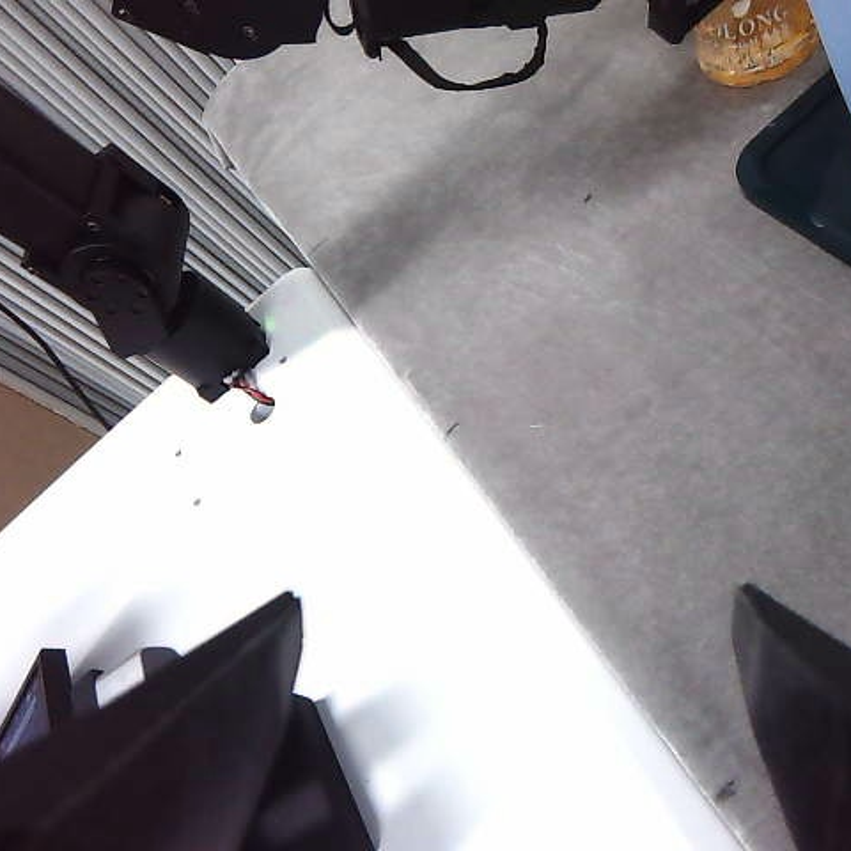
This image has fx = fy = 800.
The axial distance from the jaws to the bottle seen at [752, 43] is 348 millimetres.
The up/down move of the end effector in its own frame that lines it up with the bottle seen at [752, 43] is 104 millimetres up.
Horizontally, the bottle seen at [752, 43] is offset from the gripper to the right.
